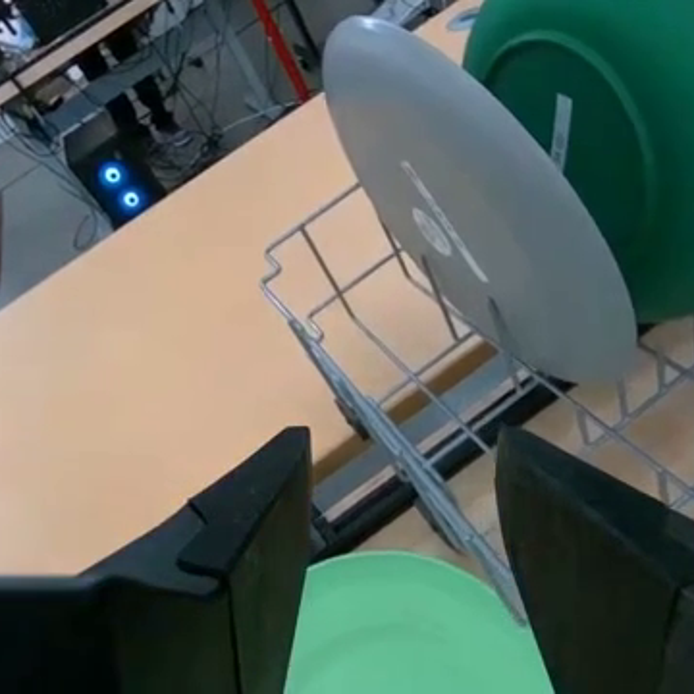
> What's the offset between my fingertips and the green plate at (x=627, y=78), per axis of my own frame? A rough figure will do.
Right 5 inches, up 3 inches, forward 9 inches
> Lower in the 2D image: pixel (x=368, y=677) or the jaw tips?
Pixel (x=368, y=677)
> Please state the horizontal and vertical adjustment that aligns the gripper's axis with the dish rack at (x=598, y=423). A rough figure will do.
Right 7 inches, down 5 inches
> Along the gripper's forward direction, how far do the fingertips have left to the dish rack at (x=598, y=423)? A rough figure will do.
12 inches
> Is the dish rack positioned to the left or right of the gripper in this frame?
Right
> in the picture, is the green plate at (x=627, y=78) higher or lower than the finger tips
Higher
